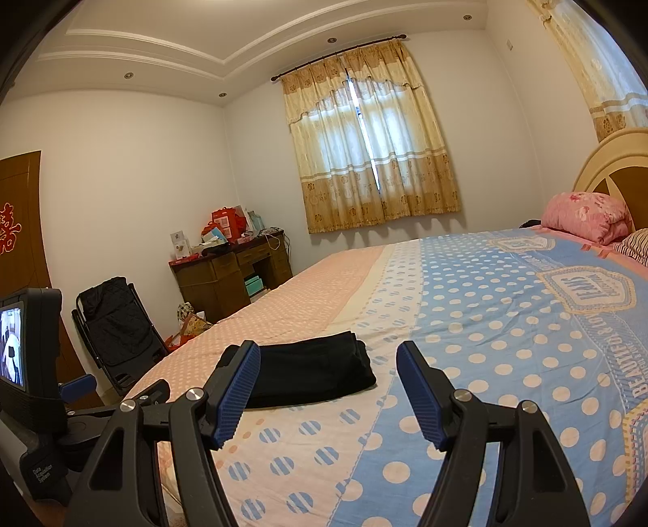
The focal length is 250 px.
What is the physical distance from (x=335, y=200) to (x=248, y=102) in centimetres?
173.6

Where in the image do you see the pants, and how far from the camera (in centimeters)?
[312, 371], 37.3 centimeters

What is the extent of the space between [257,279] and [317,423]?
2117 mm

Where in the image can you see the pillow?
[583, 217]

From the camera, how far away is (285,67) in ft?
6.513

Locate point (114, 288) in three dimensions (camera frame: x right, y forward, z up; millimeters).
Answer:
(-1546, 1316, -69)

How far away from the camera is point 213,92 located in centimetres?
205.3

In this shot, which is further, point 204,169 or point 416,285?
point 204,169

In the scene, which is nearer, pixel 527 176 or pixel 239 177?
pixel 527 176

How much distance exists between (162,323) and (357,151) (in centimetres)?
234.7

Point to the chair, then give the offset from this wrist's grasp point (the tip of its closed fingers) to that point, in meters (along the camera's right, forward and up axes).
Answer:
(116,328), offset (-1.431, 1.078, -0.299)

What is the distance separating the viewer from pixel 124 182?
4.778 ft

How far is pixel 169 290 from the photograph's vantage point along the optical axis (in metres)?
1.865

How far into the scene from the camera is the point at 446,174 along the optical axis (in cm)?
188.9

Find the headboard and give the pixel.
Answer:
(608, 162)

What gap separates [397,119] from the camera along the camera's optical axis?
188.6 cm

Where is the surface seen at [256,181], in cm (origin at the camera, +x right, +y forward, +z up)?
(-80.8, 262.0, 112.3)

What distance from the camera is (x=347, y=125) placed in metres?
2.074

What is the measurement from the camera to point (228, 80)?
194.0 cm

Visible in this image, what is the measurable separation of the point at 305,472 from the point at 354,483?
0.187 feet

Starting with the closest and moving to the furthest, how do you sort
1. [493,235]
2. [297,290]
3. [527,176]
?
[297,290], [493,235], [527,176]
